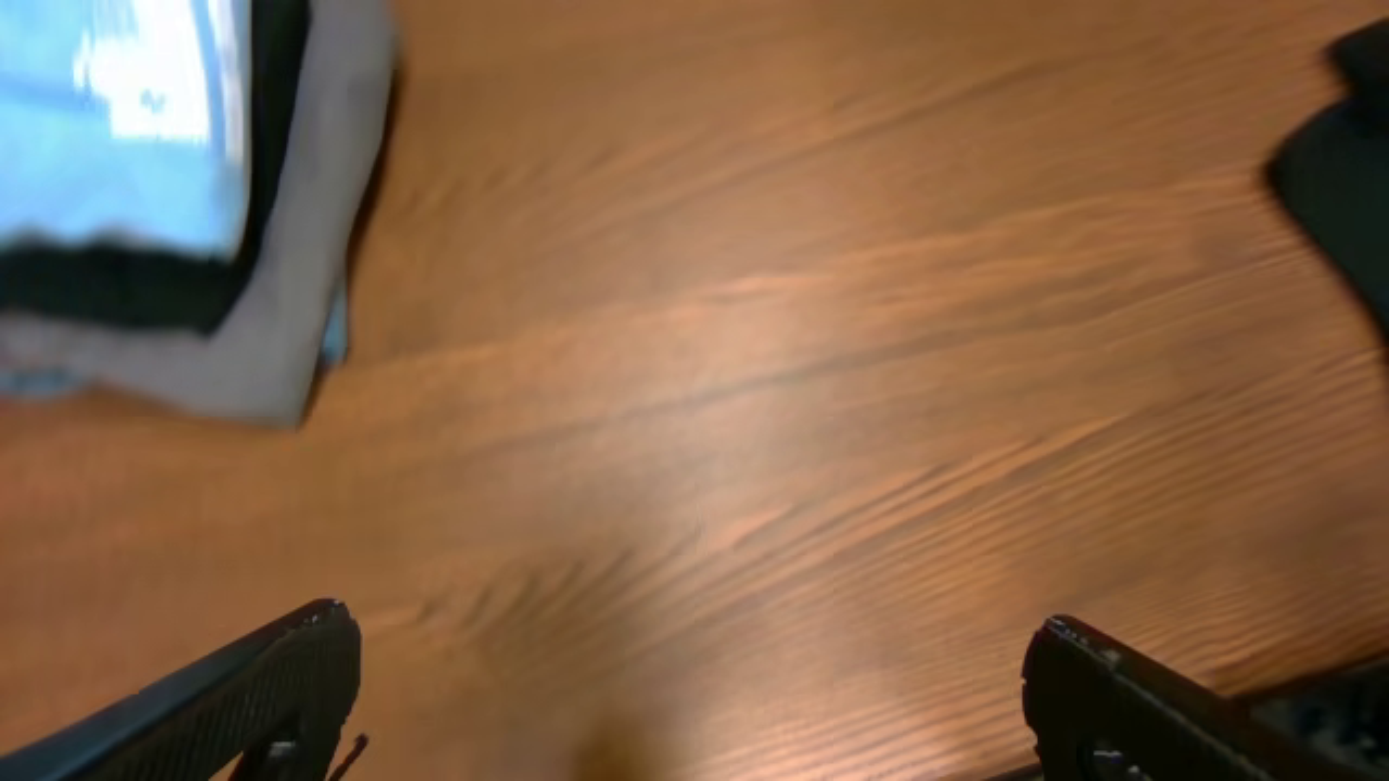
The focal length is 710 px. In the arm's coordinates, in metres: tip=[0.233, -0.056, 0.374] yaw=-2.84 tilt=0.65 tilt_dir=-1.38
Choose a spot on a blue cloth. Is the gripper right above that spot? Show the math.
Blue cloth: pixel (122, 68)
Spot straight below the gripper: (645, 550)
Offset right in the image ~ -0.274 m
Offset up in the image ~ 0.241 m
Image right, in the arm's axes = (cos(yaw), sin(yaw)) = (cos(-2.84), sin(-2.84)) = (-0.955, -0.297)
Image up, in the arm's axes = (-sin(yaw), cos(yaw)) = (0.297, -0.955)
Move = offset right * image right + offset up * image up = -0.274 * (-0.955, -0.297) + 0.241 * (0.297, -0.955) = (0.333, -0.149) m
Target = tip + move = (0.233, -0.056) + (0.333, -0.149) = (0.566, -0.205) m
Length of the move = sqrt(0.333**2 + (-0.149)**2) = 0.365 m
Lined up (within 0.02 m)? 0.365 >= 0.02, so no
